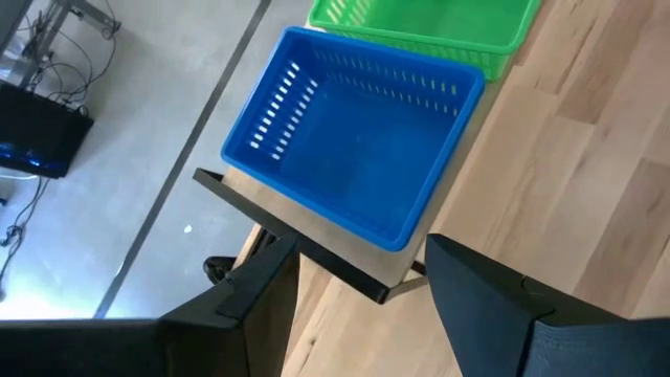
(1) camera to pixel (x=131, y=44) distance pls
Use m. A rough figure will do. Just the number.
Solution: 2.3
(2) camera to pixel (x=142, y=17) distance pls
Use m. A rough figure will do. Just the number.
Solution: 2.3
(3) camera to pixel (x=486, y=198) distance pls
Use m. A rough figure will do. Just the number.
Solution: 0.4
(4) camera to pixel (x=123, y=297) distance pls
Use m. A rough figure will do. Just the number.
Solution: 1.8
